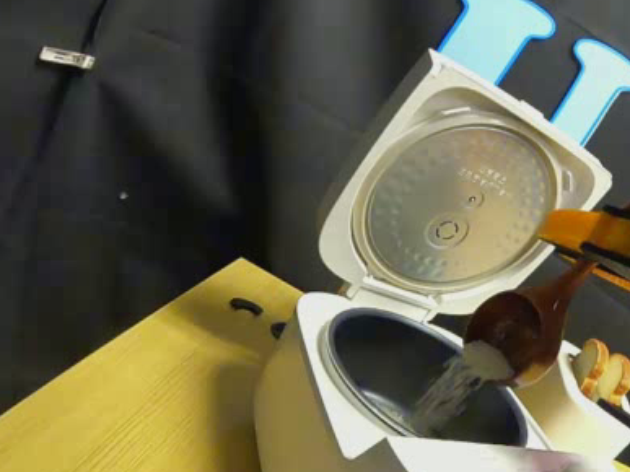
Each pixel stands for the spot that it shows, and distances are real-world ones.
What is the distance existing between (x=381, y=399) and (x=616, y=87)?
659mm

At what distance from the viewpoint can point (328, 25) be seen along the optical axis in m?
0.76

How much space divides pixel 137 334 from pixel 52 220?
0.41 m

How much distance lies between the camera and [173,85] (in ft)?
2.62

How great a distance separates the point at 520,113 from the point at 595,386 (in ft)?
1.25

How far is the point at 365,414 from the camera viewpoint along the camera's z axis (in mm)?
331

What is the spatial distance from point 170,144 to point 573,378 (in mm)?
712

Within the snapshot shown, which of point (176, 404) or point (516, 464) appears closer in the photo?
point (516, 464)

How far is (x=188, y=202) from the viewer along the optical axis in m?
0.84

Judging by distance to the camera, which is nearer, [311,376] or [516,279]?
[311,376]

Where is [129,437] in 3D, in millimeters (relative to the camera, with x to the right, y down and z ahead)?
(-165, 191, 399)

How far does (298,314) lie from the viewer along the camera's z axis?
426 millimetres

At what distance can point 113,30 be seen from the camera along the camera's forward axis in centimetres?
74.6

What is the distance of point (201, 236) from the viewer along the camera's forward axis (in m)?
0.86

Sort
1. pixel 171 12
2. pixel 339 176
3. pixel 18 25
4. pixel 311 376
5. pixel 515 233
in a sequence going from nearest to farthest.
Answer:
pixel 311 376
pixel 339 176
pixel 515 233
pixel 18 25
pixel 171 12

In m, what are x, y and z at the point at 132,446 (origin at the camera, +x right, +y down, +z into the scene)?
(-0.159, 0.197, 0.389)

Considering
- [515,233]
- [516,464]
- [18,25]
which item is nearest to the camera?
[516,464]

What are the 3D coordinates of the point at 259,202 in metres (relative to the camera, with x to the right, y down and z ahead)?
(-0.089, -0.062, 0.835)

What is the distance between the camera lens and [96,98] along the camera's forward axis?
0.79 m

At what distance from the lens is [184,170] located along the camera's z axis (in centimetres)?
83.1

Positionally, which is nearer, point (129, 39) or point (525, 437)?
point (525, 437)

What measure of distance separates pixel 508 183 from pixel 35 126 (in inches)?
27.68

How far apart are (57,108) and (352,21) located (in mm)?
491
